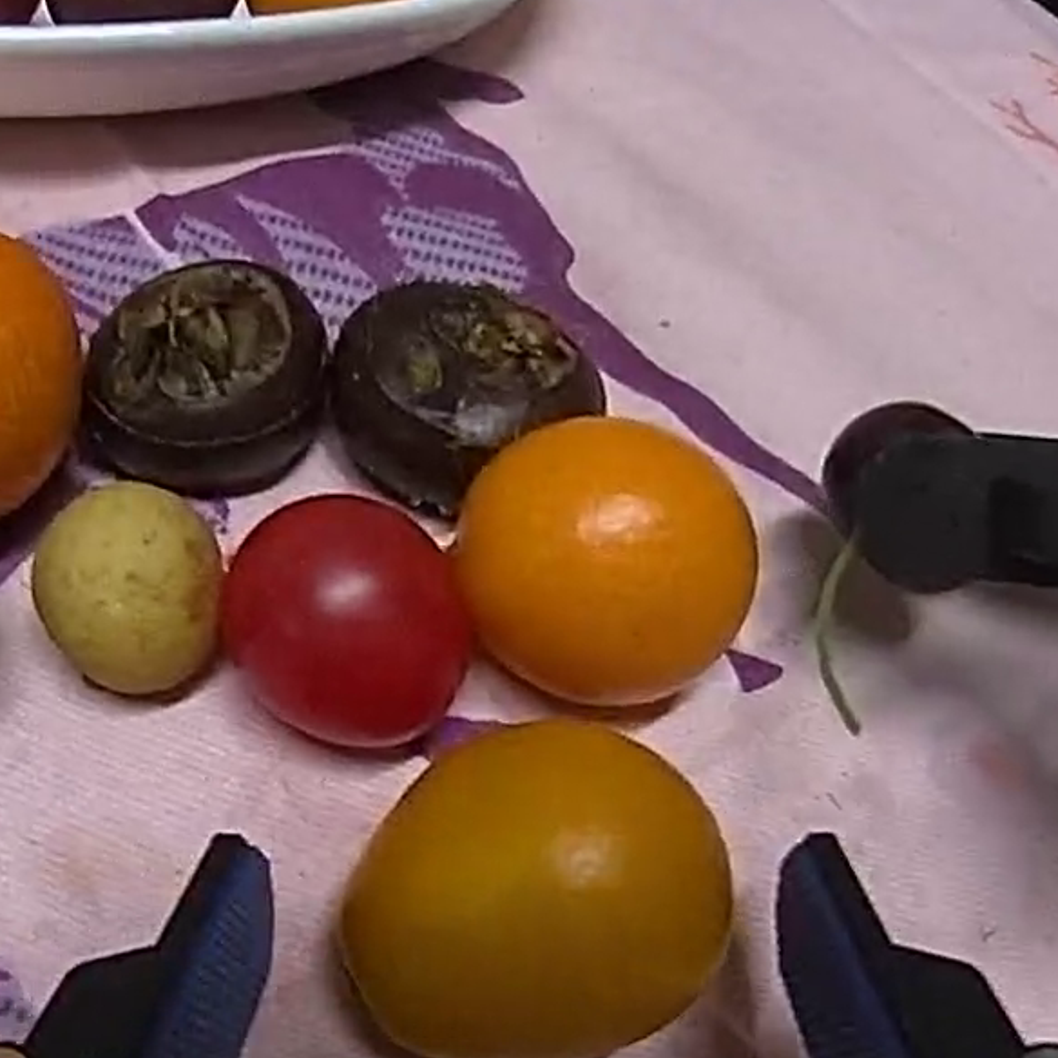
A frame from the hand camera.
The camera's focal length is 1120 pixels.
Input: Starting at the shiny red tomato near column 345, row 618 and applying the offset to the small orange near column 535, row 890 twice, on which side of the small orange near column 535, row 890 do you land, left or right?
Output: Right
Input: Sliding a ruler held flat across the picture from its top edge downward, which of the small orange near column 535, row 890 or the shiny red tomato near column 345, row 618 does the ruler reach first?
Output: The shiny red tomato
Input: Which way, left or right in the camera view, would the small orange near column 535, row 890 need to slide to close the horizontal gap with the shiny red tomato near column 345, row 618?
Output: Left
